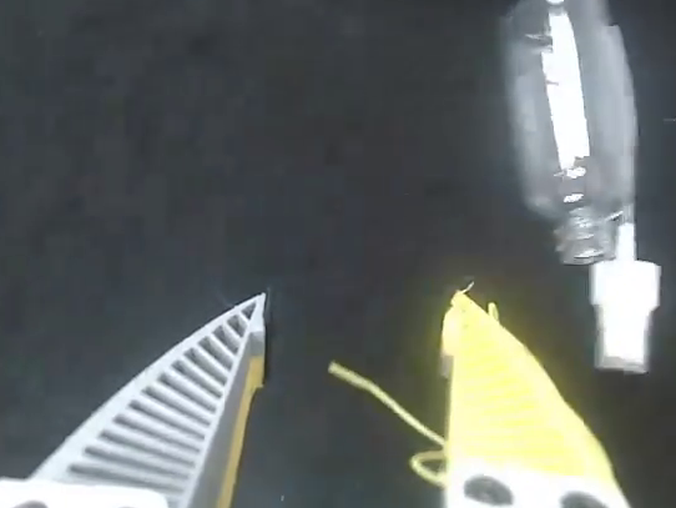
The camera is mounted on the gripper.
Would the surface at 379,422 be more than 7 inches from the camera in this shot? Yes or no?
Yes
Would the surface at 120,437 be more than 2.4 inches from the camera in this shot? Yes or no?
Yes
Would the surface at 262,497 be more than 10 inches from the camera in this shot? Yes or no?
No
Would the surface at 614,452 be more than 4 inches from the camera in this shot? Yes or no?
Yes
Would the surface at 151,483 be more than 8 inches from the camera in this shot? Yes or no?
No
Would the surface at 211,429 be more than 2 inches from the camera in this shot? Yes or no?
Yes
